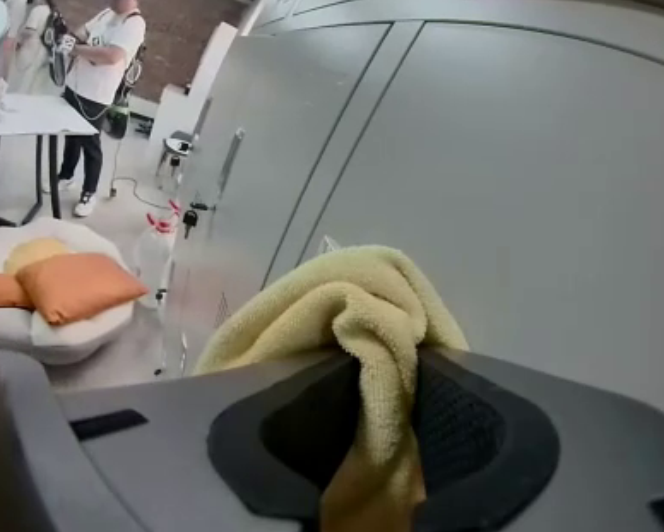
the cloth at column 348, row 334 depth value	10.2 centimetres
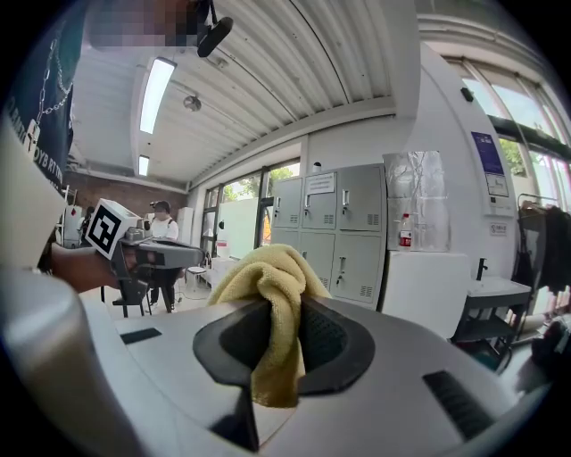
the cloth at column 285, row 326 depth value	8.7 centimetres
